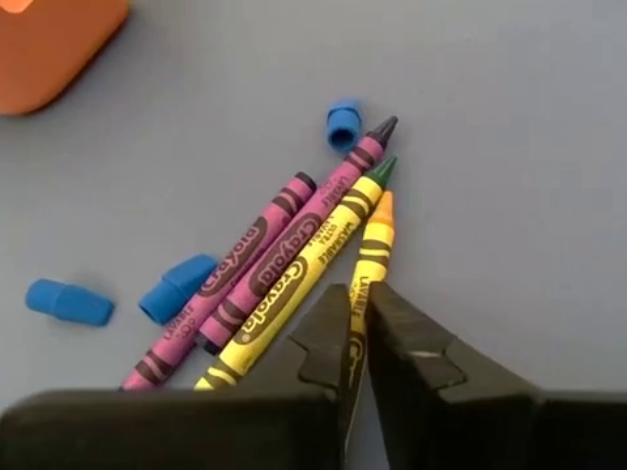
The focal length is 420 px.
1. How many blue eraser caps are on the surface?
There are three blue eraser caps.
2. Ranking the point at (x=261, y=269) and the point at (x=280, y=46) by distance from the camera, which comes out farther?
point at (x=280, y=46)
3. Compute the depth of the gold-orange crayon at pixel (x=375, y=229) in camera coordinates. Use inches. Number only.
4.8
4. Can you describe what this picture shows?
A dark gripper is positioned over a grey surface with several crayons and blue eraser caps, and part of an orange object shows in the top left corner.
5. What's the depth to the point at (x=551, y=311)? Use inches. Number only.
4.1
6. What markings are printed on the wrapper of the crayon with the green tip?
Its yellow wrapper has dark bands and the brand name Crayola in a dark oval.
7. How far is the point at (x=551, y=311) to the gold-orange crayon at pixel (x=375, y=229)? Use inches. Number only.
2.0
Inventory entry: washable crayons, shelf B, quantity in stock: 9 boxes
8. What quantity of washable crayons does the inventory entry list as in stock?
9 boxes
